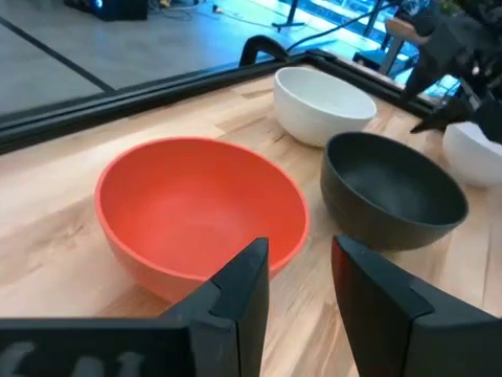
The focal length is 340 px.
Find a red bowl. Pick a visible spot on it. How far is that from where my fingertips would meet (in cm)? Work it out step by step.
Where the fingertips would meet: at (299, 251), depth: about 11.0 cm
Red bowl: at (197, 214), depth: about 30.6 cm
Ahead = object depth - fingertip depth = 30.6 - 11.0 = 19.6 cm
Right of the fingertips: about -7.4 cm
Down from the fingertips: about 0.1 cm
Straight-line distance = sqrt(ahead^2 + right^2 + down^2) = sqrt(19.6^2 + (-7.4)^2 + 0.1^2) = 21.0 cm
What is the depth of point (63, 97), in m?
1.980
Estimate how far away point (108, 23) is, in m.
3.103
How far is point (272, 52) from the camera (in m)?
0.704
